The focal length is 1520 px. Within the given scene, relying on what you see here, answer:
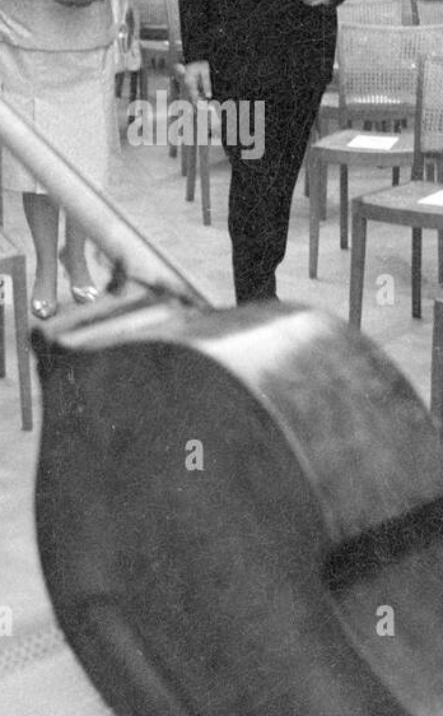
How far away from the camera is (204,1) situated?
151 inches

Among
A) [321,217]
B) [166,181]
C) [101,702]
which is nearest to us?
[101,702]

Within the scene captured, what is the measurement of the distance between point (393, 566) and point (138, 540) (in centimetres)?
21

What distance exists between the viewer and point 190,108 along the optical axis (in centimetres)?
647

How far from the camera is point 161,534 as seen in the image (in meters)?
1.23

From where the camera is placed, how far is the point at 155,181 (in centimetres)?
693

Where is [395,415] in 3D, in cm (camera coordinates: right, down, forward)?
(14, 5, 125)

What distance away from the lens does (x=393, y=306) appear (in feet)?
16.7

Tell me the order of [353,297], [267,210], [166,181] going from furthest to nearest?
[166,181] > [353,297] > [267,210]

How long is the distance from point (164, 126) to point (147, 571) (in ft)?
22.1

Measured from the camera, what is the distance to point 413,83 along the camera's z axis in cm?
574

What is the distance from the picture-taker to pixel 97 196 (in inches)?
49.0

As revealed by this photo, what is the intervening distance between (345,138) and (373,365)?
4.26 metres

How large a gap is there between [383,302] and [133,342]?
13.2 ft

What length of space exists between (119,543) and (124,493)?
0.17 feet

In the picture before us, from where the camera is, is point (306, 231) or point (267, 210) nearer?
point (267, 210)

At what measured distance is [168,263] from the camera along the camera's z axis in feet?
4.08

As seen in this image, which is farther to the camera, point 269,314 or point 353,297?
point 353,297

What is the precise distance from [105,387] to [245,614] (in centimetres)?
21

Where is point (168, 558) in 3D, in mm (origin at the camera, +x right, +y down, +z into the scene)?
(-42, 159, 1236)

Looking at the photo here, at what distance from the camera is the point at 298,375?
1.18 meters

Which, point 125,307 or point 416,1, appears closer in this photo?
point 125,307

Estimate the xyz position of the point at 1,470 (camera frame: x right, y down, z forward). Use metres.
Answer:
(-0.55, 0.28, 3.83)
